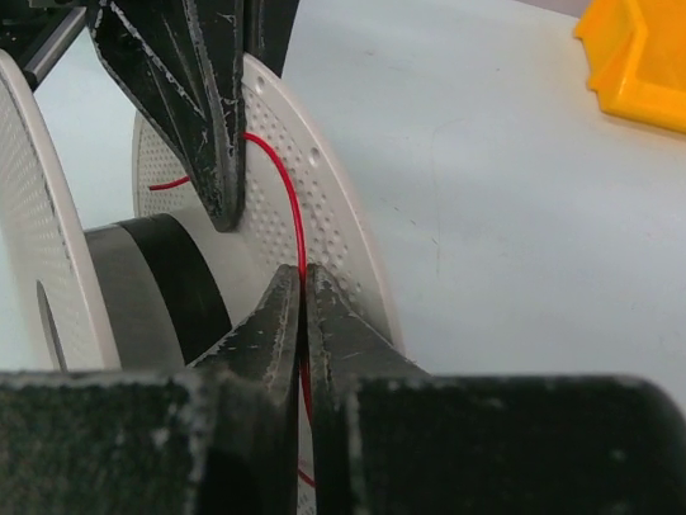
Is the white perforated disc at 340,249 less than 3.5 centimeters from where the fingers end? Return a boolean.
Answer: true
